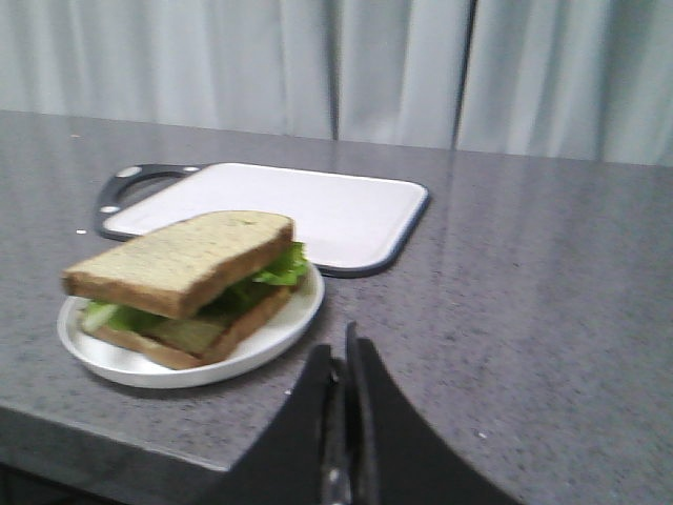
Q1. quick q: pixel (74, 126) farther from cam than pixel (580, 243)?
A1. Yep.

Q2. Say the depth of pixel (218, 134).
A2. Pixel (218, 134) sits 90.3cm from the camera.

Q3. How much depth separates pixel (245, 323) from pixel (529, 49)?
A3. The additional distance from the camera to pixel (529, 49), beyond pixel (245, 323), is 36.6cm.

Q4. the depth at pixel (666, 110)?
A4. The camera depth at pixel (666, 110) is 69.6cm.

Q5. How far does pixel (61, 104) lie from the point of view of this shot?
A5. Pixel (61, 104) sits 103.8cm from the camera.

